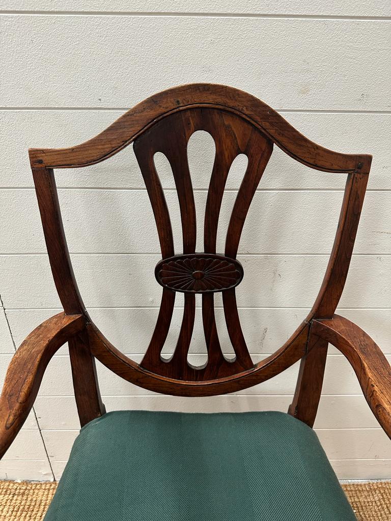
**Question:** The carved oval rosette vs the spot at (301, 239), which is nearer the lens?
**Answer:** carved oval rosette

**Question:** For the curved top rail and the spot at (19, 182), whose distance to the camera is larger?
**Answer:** spot at (19, 182)

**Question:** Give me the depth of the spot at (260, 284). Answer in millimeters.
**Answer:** 1037

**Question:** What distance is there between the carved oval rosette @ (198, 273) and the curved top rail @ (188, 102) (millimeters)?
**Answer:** 269

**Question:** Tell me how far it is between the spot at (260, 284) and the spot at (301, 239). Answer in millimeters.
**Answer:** 123

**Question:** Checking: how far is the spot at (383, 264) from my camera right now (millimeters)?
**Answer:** 1024

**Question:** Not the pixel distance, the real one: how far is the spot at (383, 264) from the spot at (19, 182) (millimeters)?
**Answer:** 722

